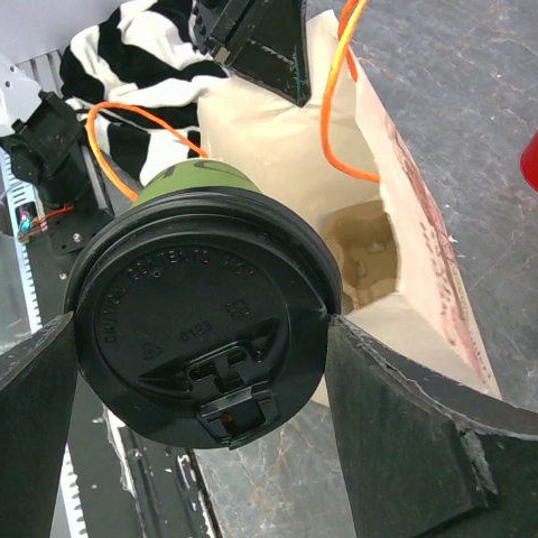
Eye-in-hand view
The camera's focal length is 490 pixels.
Input: Judging by the image, how wide do you think the black lid is (cm)?
Output: approximately 8.3cm
